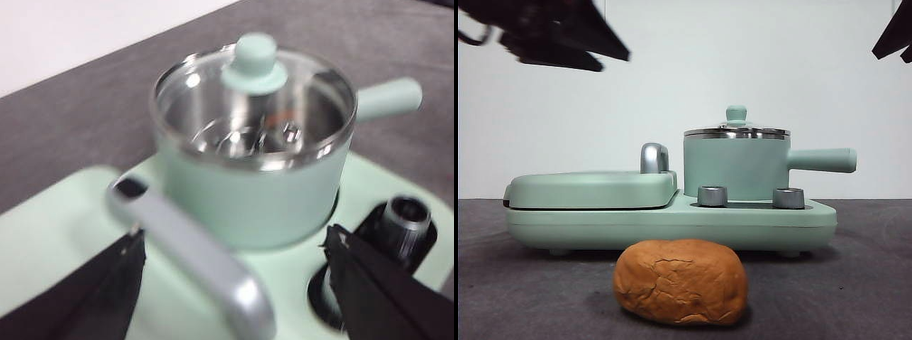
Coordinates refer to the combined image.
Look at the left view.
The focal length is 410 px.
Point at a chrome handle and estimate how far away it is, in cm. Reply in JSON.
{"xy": [198, 253], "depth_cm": 23.2}
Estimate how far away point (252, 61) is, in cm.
29.3
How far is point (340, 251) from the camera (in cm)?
10.4
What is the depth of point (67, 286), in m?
0.09
